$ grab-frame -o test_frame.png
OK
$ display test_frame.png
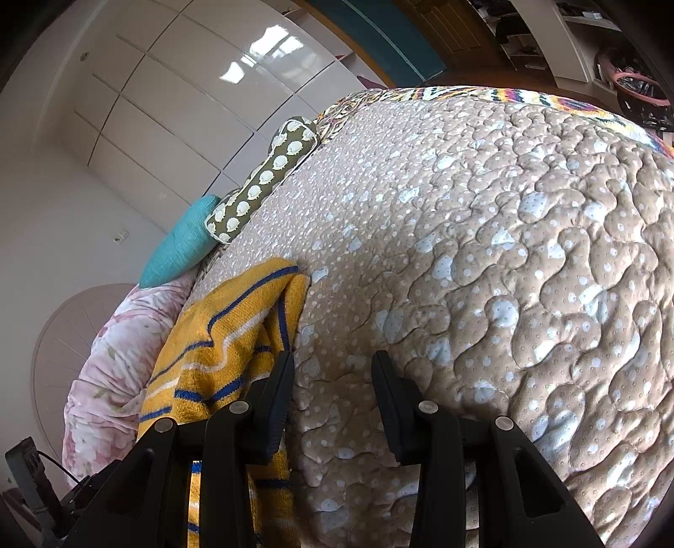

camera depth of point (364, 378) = 115 millimeters
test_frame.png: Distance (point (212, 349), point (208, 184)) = 2166 millimeters
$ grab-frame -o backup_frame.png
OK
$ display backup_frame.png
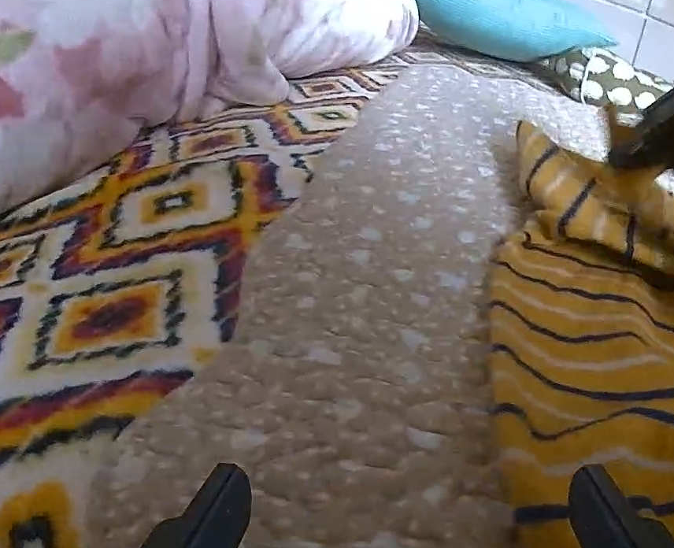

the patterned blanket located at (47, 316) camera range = 223 millimeters
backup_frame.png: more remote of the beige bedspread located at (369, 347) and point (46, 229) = point (46, 229)
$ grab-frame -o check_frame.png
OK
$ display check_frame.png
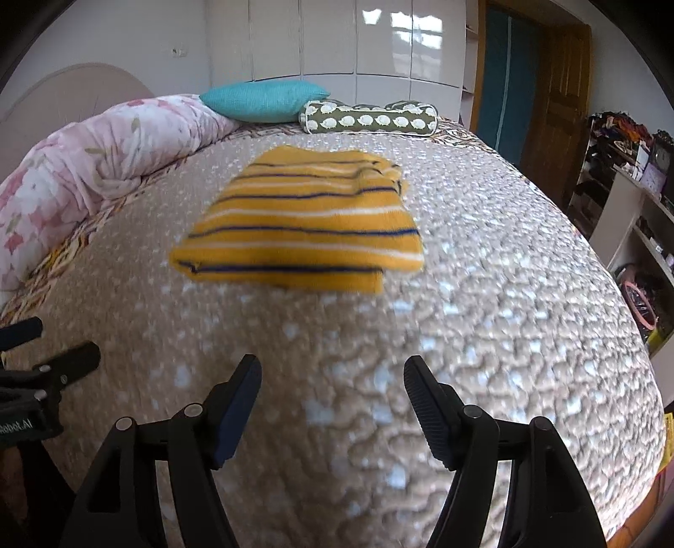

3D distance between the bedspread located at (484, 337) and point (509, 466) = 96 millimeters
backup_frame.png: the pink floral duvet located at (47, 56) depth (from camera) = 279 millimeters
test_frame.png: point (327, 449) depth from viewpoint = 104 millimeters
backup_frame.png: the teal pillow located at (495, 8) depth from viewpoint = 721 millimeters
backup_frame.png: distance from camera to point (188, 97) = 452 millimeters
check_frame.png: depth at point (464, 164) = 463 millimeters
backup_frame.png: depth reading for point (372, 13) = 592 millimeters
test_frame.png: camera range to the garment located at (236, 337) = 137 millimeters
